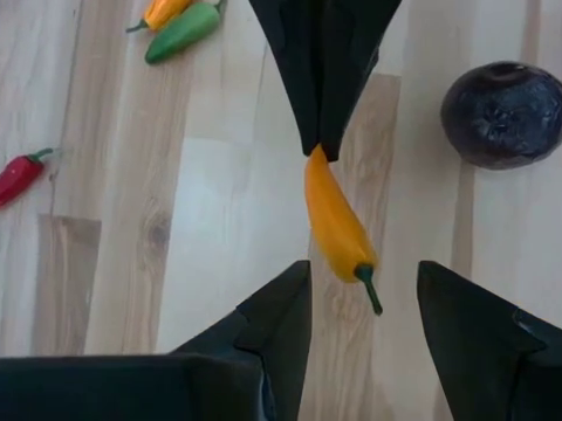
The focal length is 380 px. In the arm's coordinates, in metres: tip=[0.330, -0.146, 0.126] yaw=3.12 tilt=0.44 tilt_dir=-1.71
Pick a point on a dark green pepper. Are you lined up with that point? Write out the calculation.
Dark green pepper: pixel (198, 21)
Where the gripper would land: (365, 280)
Offset right in the image ≈ -0.085 m
Offset up in the image ≈ 0.147 m
Image right, in the arm's axes = (cos(yaw), sin(yaw)) = (cos(3.12), sin(3.12)) = (-1.000, 0.022)
Image up, in the arm's axes = (-sin(yaw), cos(yaw)) = (-0.022, -1.000)
Move = offset right × image right + offset up × image up = -0.085 × (-1.000, 0.022) + 0.147 × (-0.022, -1.000) = (0.082, -0.149) m
Goal = tip + move = (0.330, -0.146) + (0.082, -0.149) = (0.412, -0.295) m
Distance to move = √(0.082² + (-0.149)²) = 0.170 m
Lined up (within 0.02 m)? 0.170 ≥ 0.02, so no
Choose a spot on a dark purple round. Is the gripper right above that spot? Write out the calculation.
Dark purple round: pixel (507, 101)
Where the gripper would land: (365, 280)
Offset right in the image ≈ 0.083 m
Offset up in the image ≈ 0.083 m
Image right, in the arm's axes = (cos(yaw), sin(yaw)) = (cos(3.12), sin(3.12)) = (-1.000, 0.022)
Image up, in the arm's axes = (-sin(yaw), cos(yaw)) = (-0.022, -1.000)
Move = offset right × image right + offset up × image up = 0.083 × (-1.000, 0.022) + 0.083 × (-0.022, -1.000) = (-0.085, -0.081) m
Goal = tip + move = (0.330, -0.146) + (-0.085, -0.081) = (0.245, -0.227) m
Distance to move = √((-0.085)² + (-0.081)²) = 0.117 m
Lined up (within 0.02 m)? 0.117 ≥ 0.02, so no
